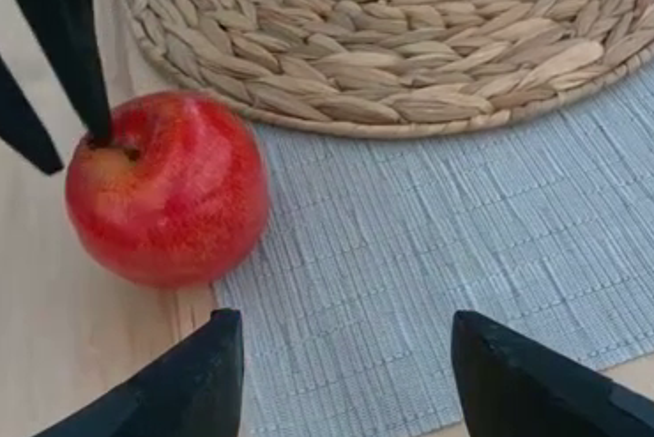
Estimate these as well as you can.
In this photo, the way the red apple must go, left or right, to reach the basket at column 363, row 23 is right.
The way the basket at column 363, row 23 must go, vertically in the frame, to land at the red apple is down.
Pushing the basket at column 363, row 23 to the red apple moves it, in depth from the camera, closer
